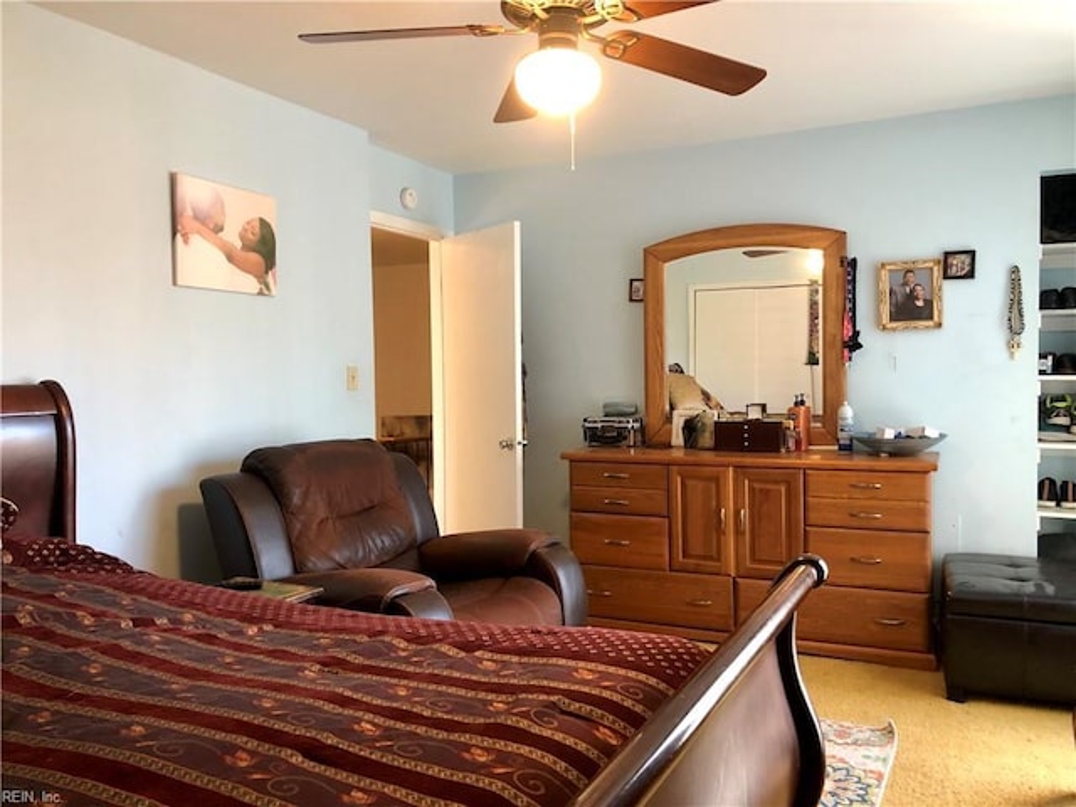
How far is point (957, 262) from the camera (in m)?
3.717
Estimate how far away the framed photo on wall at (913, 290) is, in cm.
380.1
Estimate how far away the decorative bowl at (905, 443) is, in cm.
356.2
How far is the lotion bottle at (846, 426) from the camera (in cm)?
382.6
